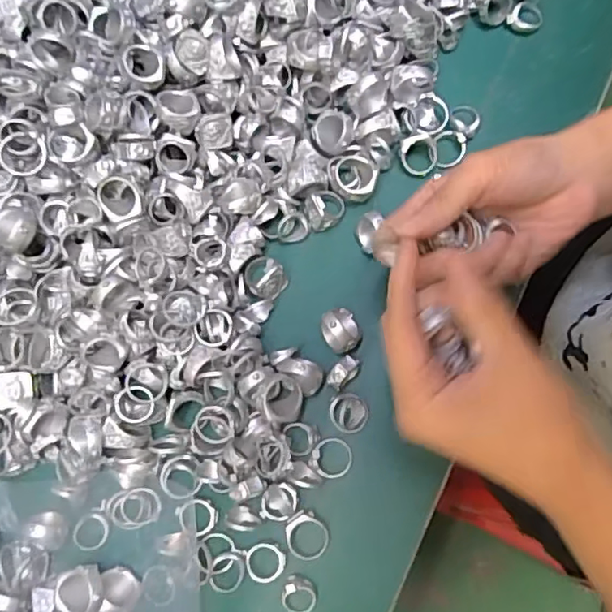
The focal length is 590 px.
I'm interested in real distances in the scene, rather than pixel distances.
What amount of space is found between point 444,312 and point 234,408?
0.154 metres

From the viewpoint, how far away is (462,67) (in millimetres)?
403

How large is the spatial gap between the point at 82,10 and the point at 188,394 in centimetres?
25.1

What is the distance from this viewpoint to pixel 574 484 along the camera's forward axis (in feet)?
0.752

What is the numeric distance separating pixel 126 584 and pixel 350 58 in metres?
0.354

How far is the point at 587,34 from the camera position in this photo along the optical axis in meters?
0.400

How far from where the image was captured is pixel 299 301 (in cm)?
37.8

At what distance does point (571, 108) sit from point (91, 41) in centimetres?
30.8

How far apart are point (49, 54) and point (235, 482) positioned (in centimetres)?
28.0

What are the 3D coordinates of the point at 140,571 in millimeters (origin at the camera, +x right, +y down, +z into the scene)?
(-96, 159, 350)

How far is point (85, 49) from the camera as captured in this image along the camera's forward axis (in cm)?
37.7

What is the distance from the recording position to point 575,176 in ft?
0.983

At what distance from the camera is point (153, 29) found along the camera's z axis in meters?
0.386

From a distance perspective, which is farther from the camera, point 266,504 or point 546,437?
point 266,504

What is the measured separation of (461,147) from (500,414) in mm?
218

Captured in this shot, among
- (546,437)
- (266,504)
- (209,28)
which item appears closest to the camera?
(546,437)

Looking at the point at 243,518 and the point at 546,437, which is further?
the point at 243,518

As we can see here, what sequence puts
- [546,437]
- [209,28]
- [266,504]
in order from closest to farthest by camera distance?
[546,437], [266,504], [209,28]

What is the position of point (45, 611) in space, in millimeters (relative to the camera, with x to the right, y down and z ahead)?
(-143, 172, 332)

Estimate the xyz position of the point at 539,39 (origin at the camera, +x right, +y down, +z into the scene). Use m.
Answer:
(0.162, -0.182, 0.404)

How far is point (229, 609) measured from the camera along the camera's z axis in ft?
1.111

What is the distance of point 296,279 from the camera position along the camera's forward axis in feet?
1.257
